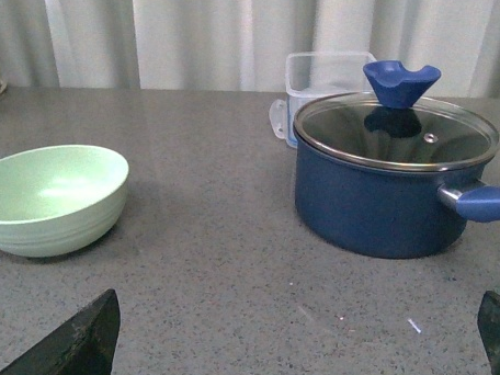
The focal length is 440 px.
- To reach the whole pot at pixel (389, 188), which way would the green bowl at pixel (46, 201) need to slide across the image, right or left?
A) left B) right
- B) right
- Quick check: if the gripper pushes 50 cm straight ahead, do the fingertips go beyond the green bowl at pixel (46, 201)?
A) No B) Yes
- B) Yes
